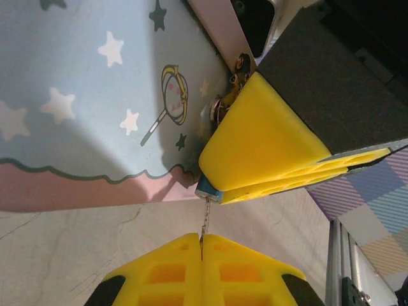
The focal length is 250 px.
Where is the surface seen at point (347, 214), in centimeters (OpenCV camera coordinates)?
(36.2, 15.0, 61.2)

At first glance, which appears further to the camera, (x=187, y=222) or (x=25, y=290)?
(x=187, y=222)

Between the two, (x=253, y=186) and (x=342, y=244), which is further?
(x=342, y=244)

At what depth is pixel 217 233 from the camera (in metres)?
0.266

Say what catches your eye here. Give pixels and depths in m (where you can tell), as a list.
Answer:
- thin silvery key (206, 214)
- tiny blue-teal padlock (206, 188): 0.093 m

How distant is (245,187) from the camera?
0.089 metres

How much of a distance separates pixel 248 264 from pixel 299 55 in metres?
0.067

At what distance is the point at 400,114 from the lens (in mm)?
76

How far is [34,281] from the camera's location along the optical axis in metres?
0.135

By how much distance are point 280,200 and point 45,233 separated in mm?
366

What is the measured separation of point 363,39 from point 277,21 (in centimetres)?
6.3

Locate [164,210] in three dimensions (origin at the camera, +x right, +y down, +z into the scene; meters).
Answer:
(-0.033, 0.053, 0.233)

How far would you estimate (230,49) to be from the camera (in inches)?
3.55

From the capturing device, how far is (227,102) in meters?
0.104

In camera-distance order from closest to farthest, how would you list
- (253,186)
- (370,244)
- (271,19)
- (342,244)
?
(253,186), (271,19), (342,244), (370,244)

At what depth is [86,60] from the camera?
53mm

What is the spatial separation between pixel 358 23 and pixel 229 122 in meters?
0.058

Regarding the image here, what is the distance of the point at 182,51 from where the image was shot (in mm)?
75
